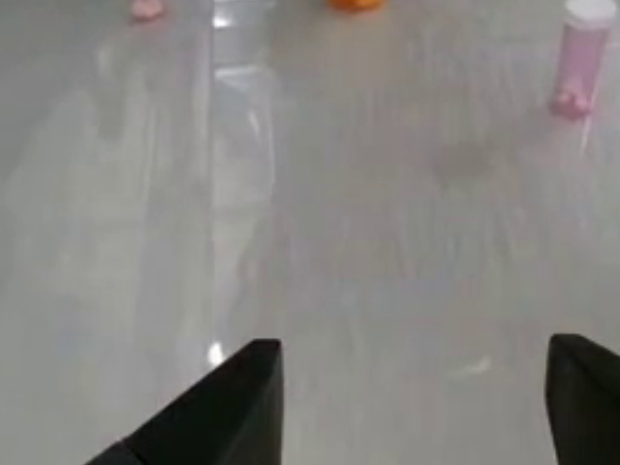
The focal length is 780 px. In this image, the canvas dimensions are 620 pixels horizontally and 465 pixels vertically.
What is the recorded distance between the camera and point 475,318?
1.066 feet

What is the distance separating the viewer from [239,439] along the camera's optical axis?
79 mm

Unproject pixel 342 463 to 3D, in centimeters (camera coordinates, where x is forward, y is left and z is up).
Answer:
(28.1, -1.2, -8.4)

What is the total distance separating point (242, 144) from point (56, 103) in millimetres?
120

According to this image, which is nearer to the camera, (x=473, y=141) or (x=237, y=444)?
(x=237, y=444)

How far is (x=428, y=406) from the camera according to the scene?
0.970 ft

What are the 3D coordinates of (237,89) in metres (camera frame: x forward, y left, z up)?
(0.460, 0.042, 0.083)

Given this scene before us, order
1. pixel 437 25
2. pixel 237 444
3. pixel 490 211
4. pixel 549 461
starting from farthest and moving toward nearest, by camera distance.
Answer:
1. pixel 437 25
2. pixel 490 211
3. pixel 549 461
4. pixel 237 444

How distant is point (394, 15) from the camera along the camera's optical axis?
1.677 feet

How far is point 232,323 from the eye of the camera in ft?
1.09

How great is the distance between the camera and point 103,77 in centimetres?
48.0

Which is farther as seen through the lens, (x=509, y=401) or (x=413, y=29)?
(x=413, y=29)

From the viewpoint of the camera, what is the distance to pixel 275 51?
1.601 feet

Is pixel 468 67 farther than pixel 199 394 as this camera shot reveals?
Yes

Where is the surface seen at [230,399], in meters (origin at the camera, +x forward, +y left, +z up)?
(0.086, 0.009, -0.018)

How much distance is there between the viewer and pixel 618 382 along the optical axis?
8.7cm

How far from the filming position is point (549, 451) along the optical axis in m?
0.28

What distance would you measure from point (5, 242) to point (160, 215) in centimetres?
7.3

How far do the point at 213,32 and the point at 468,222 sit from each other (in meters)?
0.23

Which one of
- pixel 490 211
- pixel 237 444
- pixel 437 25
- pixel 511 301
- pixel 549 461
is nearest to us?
pixel 237 444

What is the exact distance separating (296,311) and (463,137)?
14.5 centimetres

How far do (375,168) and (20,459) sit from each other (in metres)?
0.21

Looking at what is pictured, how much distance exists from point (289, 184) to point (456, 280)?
10.2 cm
